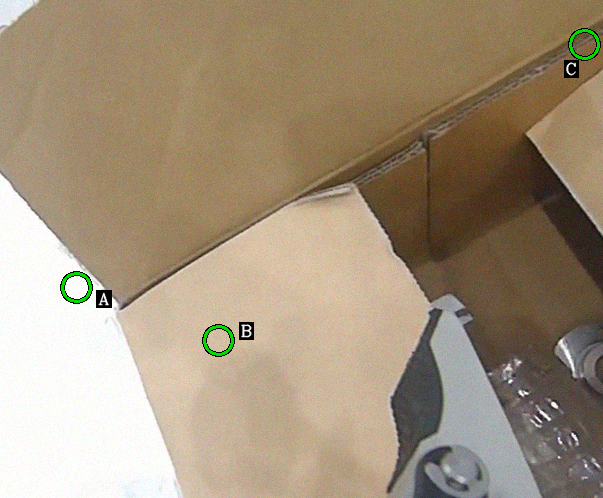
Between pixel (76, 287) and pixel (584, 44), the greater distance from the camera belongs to pixel (76, 287).
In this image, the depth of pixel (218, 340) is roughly 22.3 cm.
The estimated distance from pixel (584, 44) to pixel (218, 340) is 18.0 cm.
